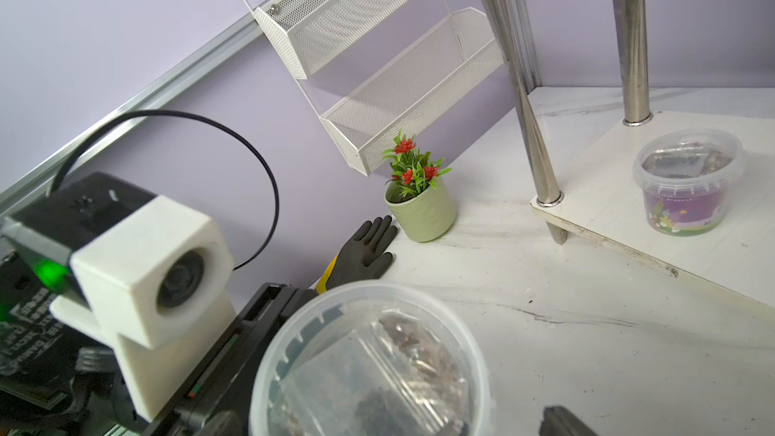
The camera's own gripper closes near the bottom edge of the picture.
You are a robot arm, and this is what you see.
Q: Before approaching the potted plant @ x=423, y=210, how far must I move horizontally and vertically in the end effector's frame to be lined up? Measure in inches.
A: right 2.1, then down 3.8
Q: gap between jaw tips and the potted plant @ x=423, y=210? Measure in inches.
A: 17.1
